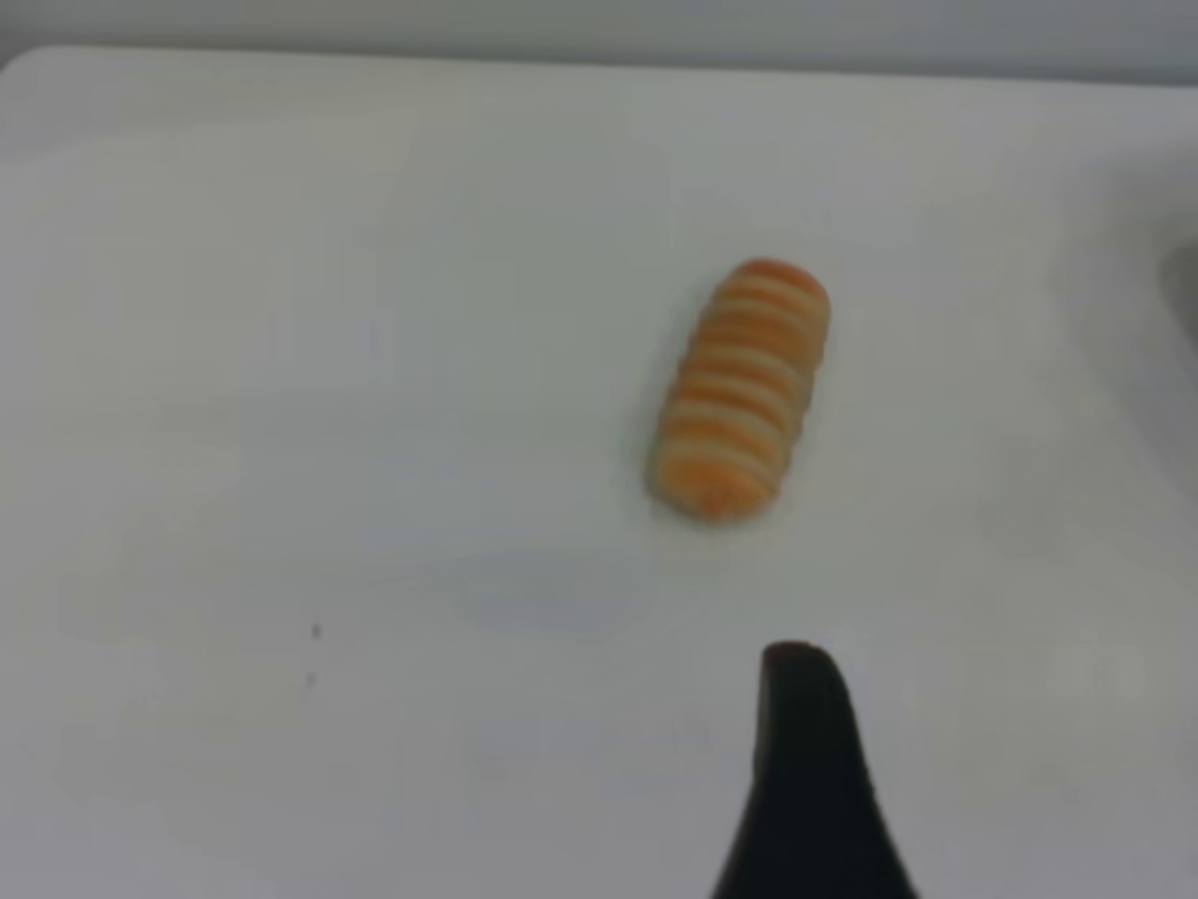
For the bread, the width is 63 millimeters.
